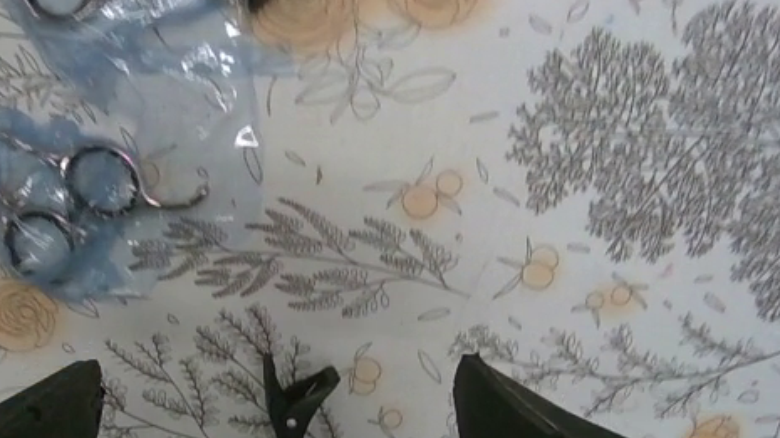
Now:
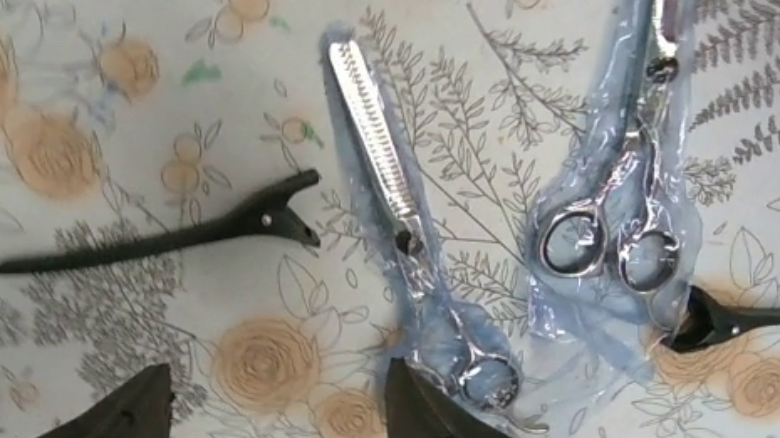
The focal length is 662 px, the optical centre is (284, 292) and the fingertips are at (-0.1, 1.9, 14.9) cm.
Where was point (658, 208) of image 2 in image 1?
out of view
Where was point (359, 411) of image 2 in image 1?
[19, 300]
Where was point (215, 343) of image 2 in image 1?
out of view
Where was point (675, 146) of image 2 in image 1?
out of view
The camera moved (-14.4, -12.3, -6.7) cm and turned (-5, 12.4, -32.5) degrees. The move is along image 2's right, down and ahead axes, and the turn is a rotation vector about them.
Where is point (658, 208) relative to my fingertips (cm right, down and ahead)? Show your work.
Match in image 1: out of view, so can't triangulate
Depth by eye ≈ 23.2 cm
Right of the camera ≈ 13.3 cm
Down from the camera ≈ -3.0 cm
Offset = (right, down, depth) - fingertips = (13.3, -3.0, 23.2) - (-0.1, 1.9, 14.9) = (13.4, -4.9, 8.3) cm
Would the fingertips close on that exact spot? no
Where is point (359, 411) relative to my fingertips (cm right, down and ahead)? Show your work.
Match in image 1: (19, 300)
Lens distortion: small
Corrected for the turn = (19, 300) rotated by (5, -12.4, 32.5) degrees = (-102, 37)
Parallax in x = -102 - 359 = -461 px
Pixels from centre = -102 - 284 = -386 px
Depth = (focal length × move right - pixels from centre × move ahead) / parallax = (662 × (-14.4) - (-386) × (-6.7)) / (-461) = (-9532.8 - 2586.2) / (-461) = -12119 / (-461) = 26.3 cm
Right of the camera = (x - centre x) × depth / focal length = (359 - 284) × 26.3 / 662 = 3.0 cm
Down from the camera = (y - centre y) × depth / focal length = (411 - 292) × 26.3 / 662 = 4.7 cm
Offset = (right, down, depth) - fingertips = (3.0, 4.7, 26.3) - (-0.1, 1.9, 14.9) = (3.1, 2.8, 11.4) cm
Would the fingertips close on that exact spot? no
